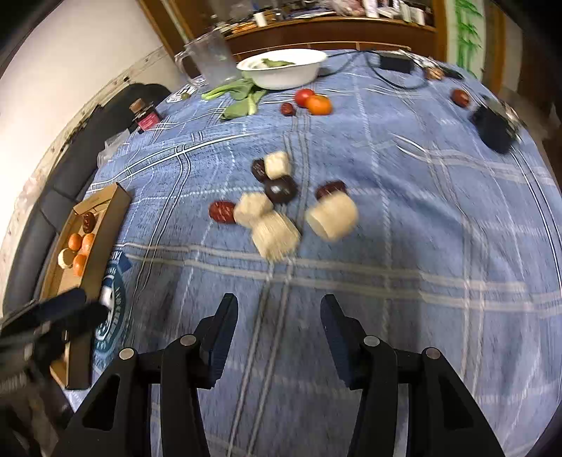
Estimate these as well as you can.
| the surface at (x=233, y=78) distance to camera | 353 mm. |
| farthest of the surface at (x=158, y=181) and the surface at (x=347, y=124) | The surface at (x=158, y=181). |
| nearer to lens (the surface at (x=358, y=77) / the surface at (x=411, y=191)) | The surface at (x=411, y=191). |
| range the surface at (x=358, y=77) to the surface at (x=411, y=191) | 289 mm. |
